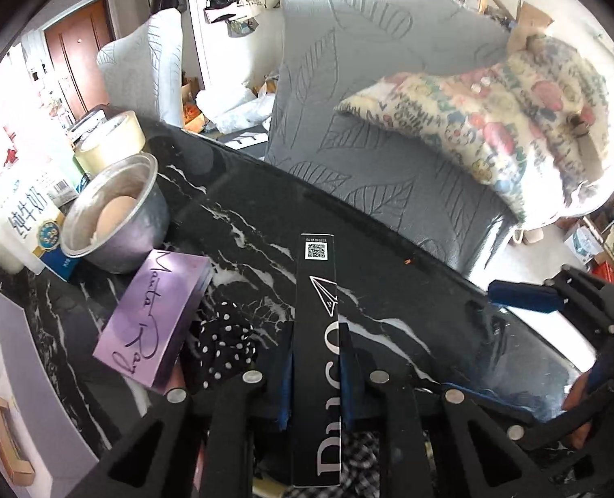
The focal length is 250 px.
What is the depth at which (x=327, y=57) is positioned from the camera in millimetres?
273

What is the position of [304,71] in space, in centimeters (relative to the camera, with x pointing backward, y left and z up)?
(-30.0, 0.6, 26.3)

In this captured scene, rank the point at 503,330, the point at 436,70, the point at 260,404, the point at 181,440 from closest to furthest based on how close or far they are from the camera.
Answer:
the point at 181,440
the point at 260,404
the point at 503,330
the point at 436,70

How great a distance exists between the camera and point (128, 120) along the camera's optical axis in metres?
0.231

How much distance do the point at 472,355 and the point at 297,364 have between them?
12.3 cm

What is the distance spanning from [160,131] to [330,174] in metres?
0.266

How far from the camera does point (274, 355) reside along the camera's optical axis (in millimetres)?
90

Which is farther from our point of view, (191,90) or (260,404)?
(191,90)

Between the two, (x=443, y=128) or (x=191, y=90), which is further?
(x=191, y=90)

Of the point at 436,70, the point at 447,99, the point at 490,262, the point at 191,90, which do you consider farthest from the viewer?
the point at 191,90

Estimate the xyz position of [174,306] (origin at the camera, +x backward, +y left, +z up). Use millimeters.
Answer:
(-126, 76, -32)

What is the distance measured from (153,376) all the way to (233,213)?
135mm

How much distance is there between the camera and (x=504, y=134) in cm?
15.6

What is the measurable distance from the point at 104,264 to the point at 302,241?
143 mm

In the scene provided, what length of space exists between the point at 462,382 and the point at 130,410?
0.219 m

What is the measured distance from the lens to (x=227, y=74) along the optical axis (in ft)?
4.895

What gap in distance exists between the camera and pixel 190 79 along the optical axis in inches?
60.48

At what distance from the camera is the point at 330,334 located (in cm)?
9.8

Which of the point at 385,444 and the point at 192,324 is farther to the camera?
the point at 192,324

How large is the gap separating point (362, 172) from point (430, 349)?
0.257 metres

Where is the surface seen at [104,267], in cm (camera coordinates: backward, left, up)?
(-13.9, 14.9, -1.0)

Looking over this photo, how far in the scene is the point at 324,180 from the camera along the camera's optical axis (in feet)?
1.193

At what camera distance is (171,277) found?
0.141m
